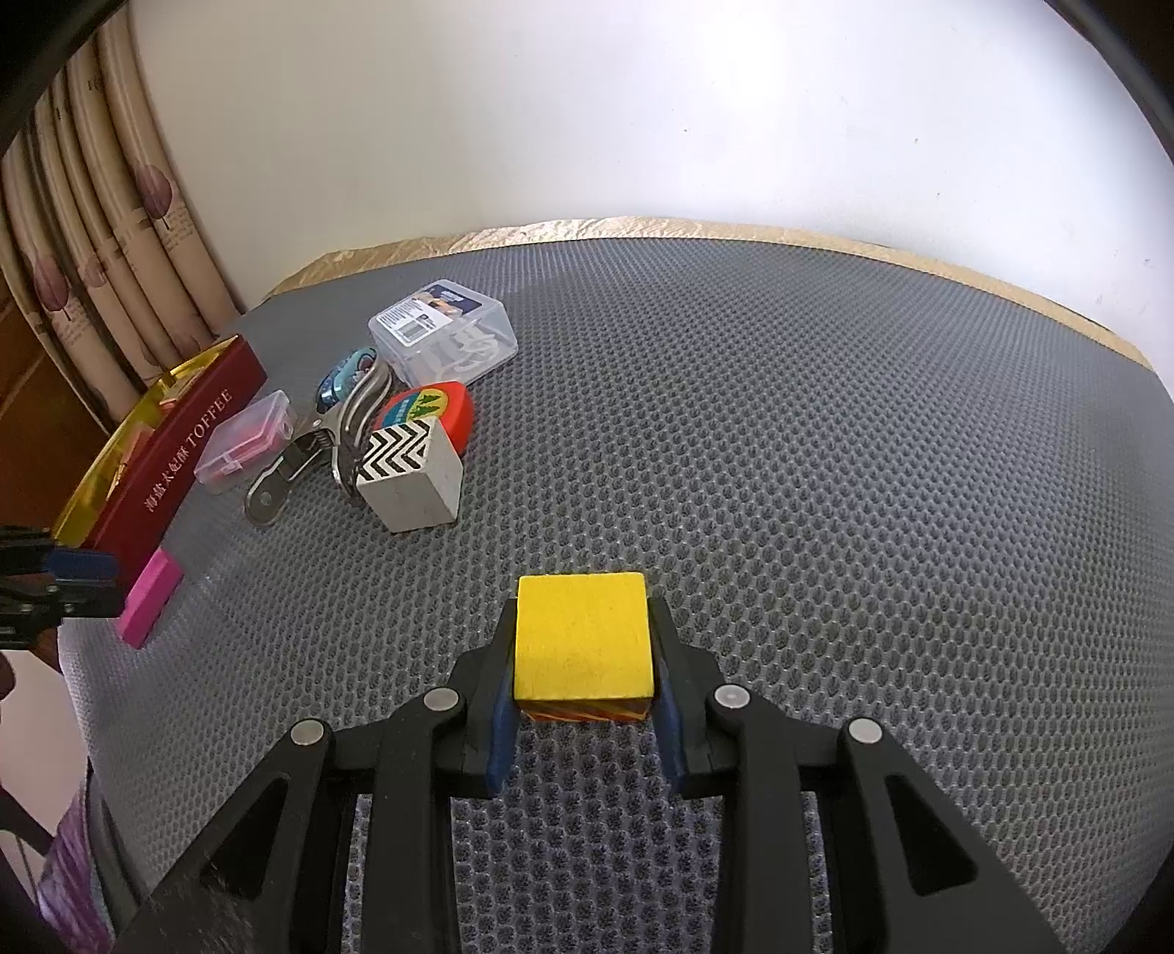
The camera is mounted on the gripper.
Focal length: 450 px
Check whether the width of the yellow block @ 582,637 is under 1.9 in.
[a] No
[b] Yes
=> b
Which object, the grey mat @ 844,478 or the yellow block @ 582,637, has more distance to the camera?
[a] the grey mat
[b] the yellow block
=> a
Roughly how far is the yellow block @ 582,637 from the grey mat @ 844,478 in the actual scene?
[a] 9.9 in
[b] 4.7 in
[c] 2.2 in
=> b
